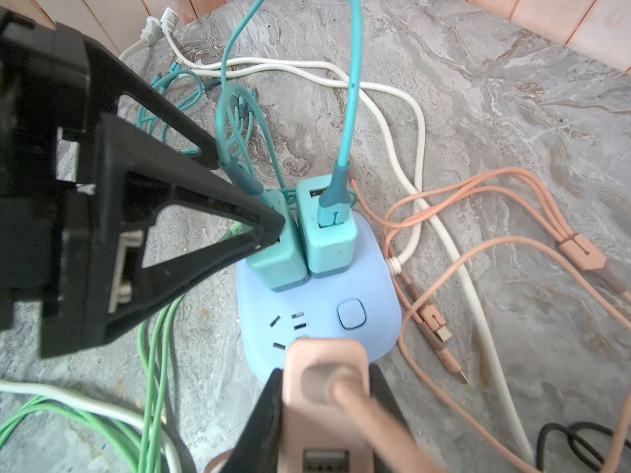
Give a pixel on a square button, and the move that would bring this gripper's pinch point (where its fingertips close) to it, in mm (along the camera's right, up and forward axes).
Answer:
(352, 313), offset (21, 8, 55)

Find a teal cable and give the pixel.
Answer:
(350, 103)

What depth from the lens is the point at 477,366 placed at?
16.5 centimetres

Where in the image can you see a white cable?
(419,135)

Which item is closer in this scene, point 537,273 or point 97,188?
point 97,188

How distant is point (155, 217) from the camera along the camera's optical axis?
7.4cm

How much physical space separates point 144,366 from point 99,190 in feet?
0.569

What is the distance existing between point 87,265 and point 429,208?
0.660ft

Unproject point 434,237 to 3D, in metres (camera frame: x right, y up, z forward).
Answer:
(0.092, -0.001, 0.203)

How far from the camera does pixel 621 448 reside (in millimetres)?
142

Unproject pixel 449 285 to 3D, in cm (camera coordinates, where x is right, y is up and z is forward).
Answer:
(9.5, -3.2, 18.7)

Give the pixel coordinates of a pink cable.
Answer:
(366, 413)

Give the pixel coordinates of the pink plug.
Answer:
(322, 360)

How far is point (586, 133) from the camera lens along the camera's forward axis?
223 mm

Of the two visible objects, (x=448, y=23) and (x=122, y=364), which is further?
(x=448, y=23)

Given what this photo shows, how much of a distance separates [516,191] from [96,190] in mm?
261

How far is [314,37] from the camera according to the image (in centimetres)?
33.0

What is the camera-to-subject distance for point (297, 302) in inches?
6.22

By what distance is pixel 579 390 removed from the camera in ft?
0.506

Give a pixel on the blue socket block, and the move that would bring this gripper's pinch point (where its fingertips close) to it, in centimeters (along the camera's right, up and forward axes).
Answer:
[370, 282], offset (3.2, 2.3, 6.0)

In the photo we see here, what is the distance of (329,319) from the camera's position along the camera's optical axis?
0.498 feet

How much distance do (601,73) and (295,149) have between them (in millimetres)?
298

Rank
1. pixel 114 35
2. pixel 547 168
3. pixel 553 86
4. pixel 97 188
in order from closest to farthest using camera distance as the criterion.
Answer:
1. pixel 97 188
2. pixel 547 168
3. pixel 553 86
4. pixel 114 35
